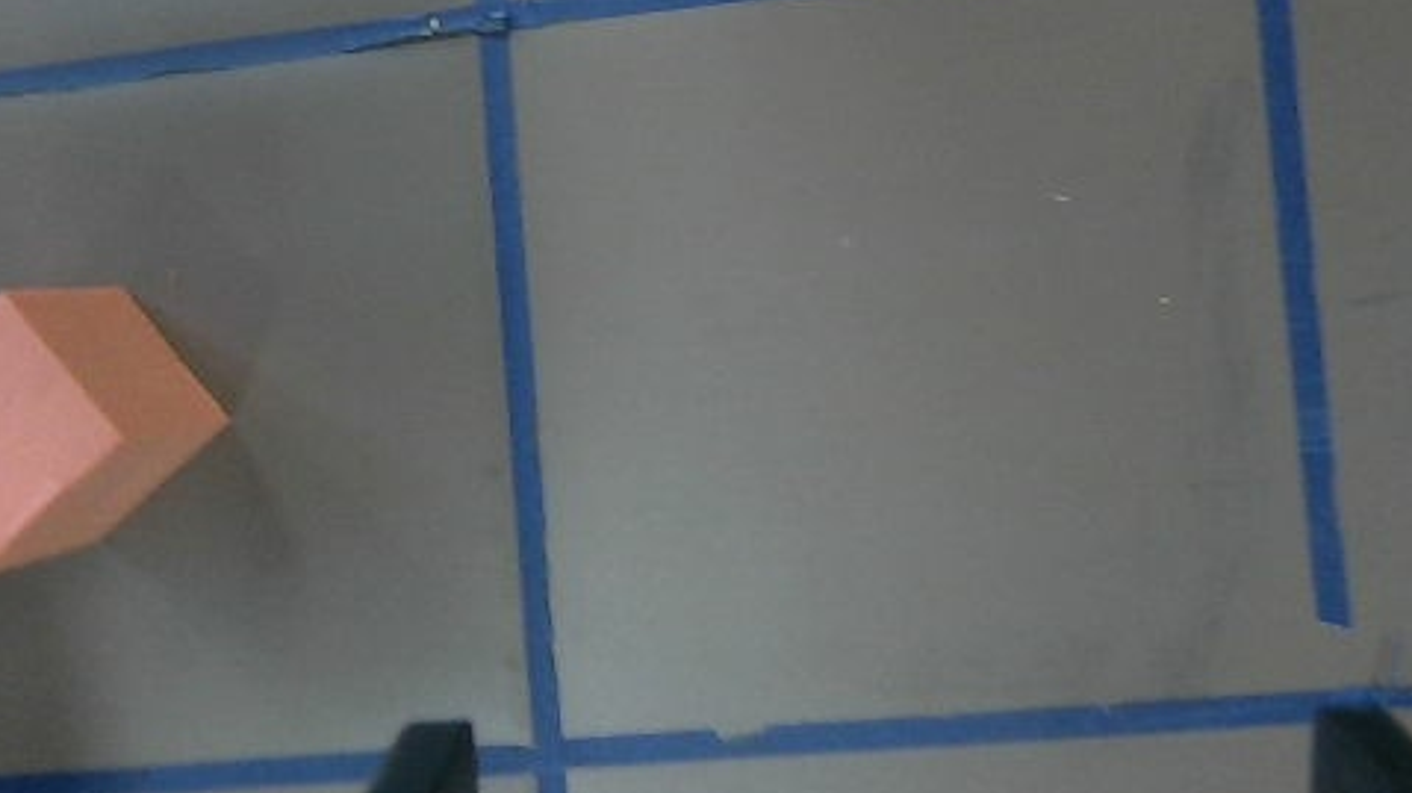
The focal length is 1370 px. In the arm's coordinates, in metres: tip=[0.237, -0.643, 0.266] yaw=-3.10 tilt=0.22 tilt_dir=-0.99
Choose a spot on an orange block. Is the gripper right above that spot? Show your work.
Orange block: pixel (48, 423)
Spot straight below the gripper: (930, 508)
Offset right in the picture ≈ -0.251 m
Offset up in the picture ≈ 0.032 m
Picture right, in the arm's axes = (cos(yaw), sin(yaw)) = (cos(-3.10), sin(-3.10)) = (-0.999, -0.042)
Picture up, in the arm's axes = (-sin(yaw), cos(yaw)) = (0.042, -0.999)
Move = offset right * picture right + offset up * picture up = -0.251 * (-0.999, -0.042) + 0.032 * (0.042, -0.999) = (0.252, -0.021) m
Target = tip + move = (0.237, -0.643) + (0.252, -0.021) = (0.489, -0.664) m
Length of the move = sqrt(0.252^2 + (-0.021)^2) = 0.253 m
Lined up (within 0.02 m)? 0.253 >= 0.02, so no
